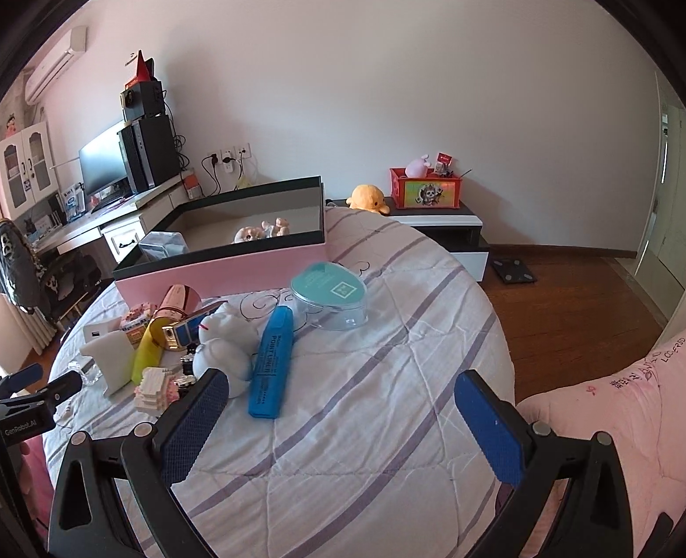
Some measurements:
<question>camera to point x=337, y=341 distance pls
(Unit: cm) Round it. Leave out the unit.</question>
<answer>22</answer>
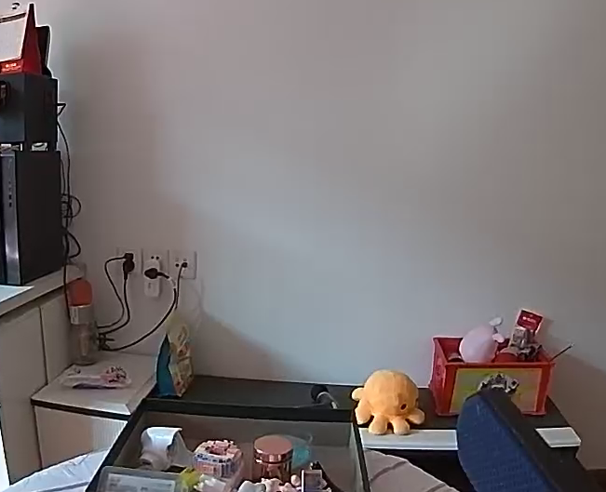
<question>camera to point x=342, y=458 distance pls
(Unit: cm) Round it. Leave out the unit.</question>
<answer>69</answer>
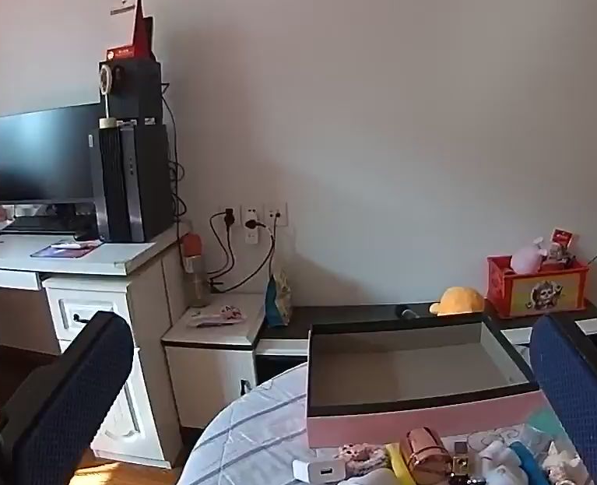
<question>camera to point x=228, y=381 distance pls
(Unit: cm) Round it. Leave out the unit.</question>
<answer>148</answer>
